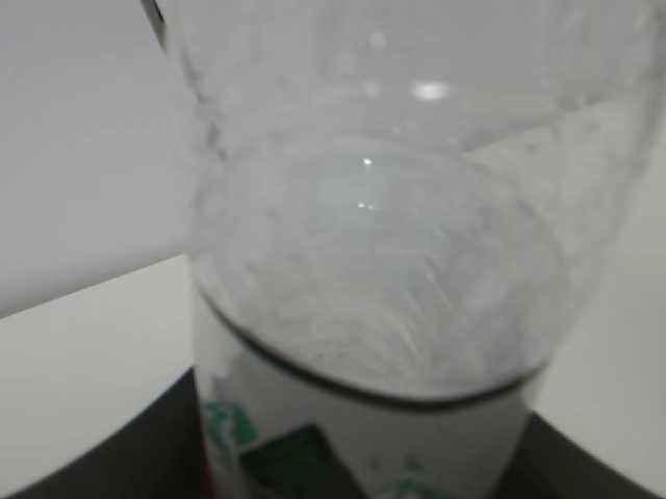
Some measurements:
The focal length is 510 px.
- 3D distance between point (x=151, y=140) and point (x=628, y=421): 11.7 in
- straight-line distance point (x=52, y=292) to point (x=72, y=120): 5.6 in
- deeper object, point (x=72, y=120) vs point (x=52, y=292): point (x=52, y=292)
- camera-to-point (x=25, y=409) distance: 11.4 in
